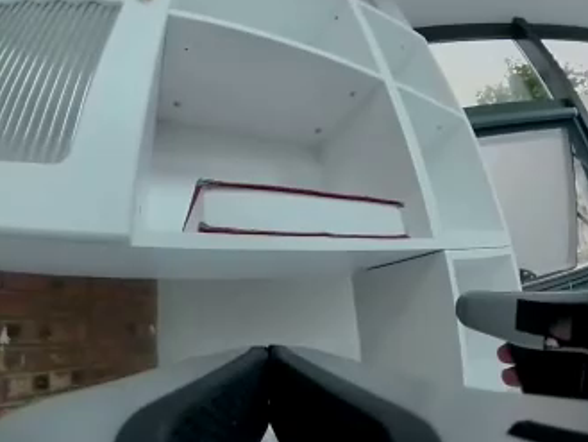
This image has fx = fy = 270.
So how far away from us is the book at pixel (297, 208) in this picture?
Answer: 288 mm
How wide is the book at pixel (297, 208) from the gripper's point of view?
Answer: 52 mm
